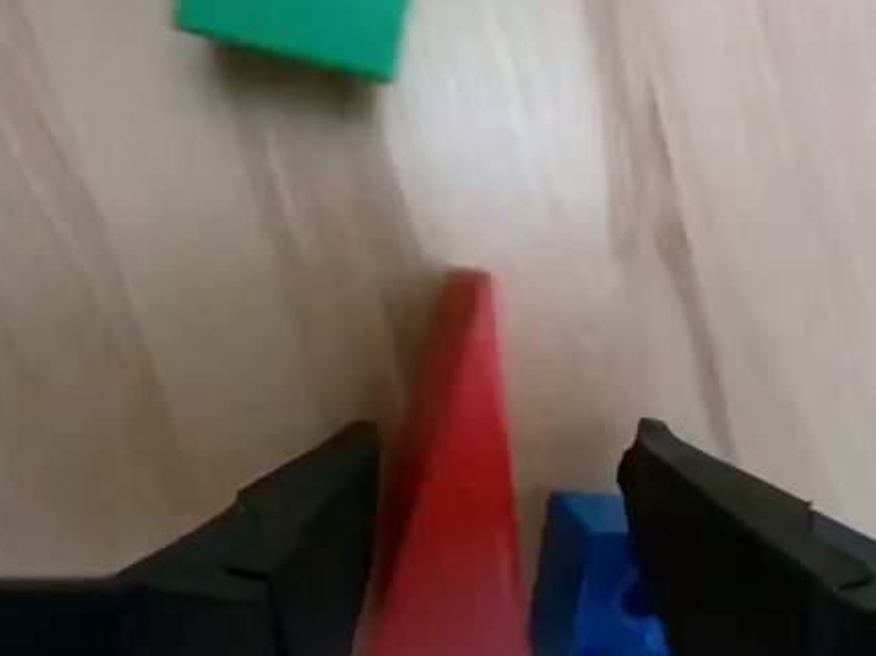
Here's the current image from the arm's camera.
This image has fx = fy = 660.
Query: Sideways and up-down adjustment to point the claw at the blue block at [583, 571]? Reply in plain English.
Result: The in-plane displacement between the gripper axis and the blue block at [583, 571] amounts to 0.4 inches right and 0.5 inches down.
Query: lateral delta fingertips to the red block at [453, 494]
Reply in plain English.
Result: The left/right displacement of the red block at [453, 494] relative to the tool tip is 0.4 inches left.
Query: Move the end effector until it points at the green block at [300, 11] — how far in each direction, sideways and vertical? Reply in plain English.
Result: To face the green block at [300, 11] head-on, the hand should translate 1.2 inches left and 2.6 inches up.
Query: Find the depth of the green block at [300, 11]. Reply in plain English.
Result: The z-distance from the camera to the green block at [300, 11] is 3.4 inches.
